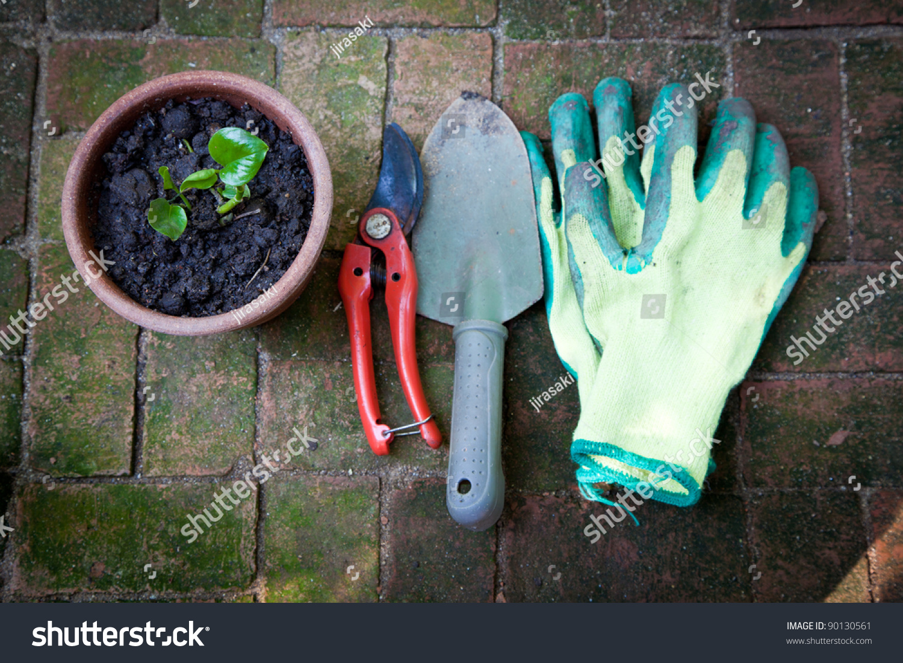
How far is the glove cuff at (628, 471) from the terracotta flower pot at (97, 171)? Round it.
approximately 35 cm
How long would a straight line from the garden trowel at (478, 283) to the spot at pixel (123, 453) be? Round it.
approximately 25 cm
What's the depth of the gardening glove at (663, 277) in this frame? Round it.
approximately 46 cm
